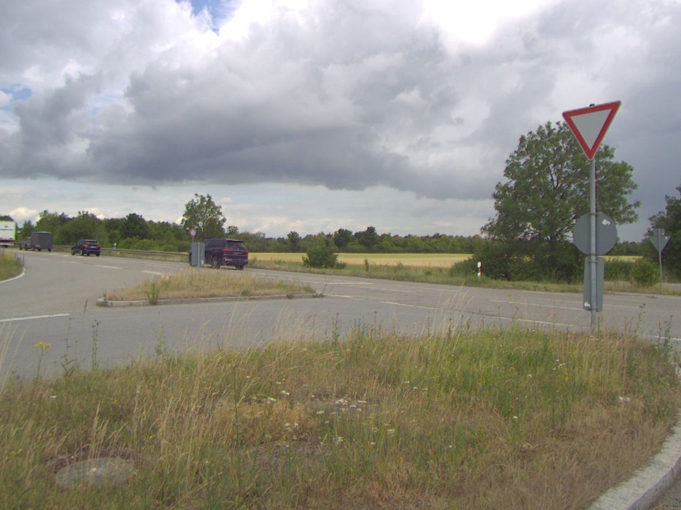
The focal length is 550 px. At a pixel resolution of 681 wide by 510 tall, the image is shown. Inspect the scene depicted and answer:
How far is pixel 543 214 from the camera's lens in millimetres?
29405

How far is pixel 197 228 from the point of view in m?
53.5

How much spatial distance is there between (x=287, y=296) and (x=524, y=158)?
23.1 meters

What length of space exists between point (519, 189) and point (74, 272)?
2469 centimetres

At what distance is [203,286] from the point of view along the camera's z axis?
523 inches

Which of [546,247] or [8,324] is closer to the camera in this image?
[8,324]

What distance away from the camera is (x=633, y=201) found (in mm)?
30598

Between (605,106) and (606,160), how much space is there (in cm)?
2570

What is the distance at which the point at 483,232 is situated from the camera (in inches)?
1347

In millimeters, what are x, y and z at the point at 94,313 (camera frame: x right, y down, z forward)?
(-4549, 1053, 9784)

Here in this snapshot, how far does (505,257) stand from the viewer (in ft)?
109

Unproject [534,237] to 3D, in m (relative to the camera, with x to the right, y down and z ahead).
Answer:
(10.90, -1.00, 33.01)

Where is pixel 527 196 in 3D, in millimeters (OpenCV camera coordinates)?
(9808, -3012, 30644)

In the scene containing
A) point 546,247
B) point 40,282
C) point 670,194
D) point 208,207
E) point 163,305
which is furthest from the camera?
point 208,207

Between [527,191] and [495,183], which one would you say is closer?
[527,191]

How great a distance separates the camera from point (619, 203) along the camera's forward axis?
3132cm

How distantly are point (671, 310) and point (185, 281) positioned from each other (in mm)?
12044

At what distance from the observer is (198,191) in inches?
2162

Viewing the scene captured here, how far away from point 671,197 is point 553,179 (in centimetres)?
1499

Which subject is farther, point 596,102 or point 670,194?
point 670,194

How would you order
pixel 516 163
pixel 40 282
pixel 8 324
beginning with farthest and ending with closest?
pixel 516 163 > pixel 40 282 > pixel 8 324

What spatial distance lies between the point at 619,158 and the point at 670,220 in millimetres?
14056

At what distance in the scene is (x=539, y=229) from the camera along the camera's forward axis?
29.3 m
